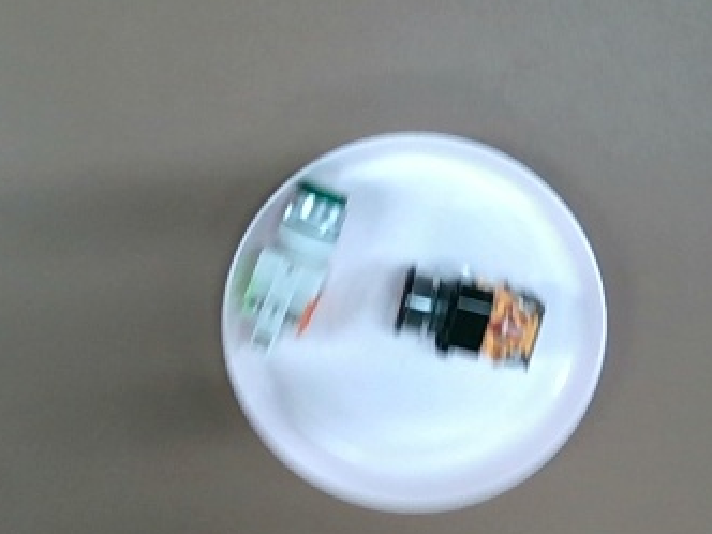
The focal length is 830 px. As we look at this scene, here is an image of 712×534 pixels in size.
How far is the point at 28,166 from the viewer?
422mm

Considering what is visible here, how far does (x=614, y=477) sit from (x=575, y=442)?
0.03 metres

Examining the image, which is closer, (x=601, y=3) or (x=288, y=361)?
(x=601, y=3)

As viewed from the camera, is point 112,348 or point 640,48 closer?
point 640,48

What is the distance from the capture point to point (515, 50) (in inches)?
15.42

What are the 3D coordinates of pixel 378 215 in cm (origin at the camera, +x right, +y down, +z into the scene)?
(1.2, -2.5, 40.8)

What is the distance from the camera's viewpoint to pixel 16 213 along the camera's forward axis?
427 millimetres

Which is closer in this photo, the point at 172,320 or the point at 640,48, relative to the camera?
the point at 640,48

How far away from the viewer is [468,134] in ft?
1.31

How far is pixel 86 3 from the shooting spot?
407mm

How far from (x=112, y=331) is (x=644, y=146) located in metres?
0.28

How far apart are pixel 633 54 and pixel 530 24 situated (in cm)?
5.1

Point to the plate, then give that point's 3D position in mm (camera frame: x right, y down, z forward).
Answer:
(412, 438), at (30, 89, 424)

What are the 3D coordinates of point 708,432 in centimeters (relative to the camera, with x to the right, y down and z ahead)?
(18.4, 8.6, 41.2)

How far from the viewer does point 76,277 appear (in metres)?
0.43

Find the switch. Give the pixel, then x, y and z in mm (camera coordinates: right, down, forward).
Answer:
[292,260], at (-28, -2, 380)

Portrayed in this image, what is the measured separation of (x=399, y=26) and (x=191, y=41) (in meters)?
0.10

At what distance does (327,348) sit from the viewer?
1.382 feet

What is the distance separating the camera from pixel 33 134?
0.42m
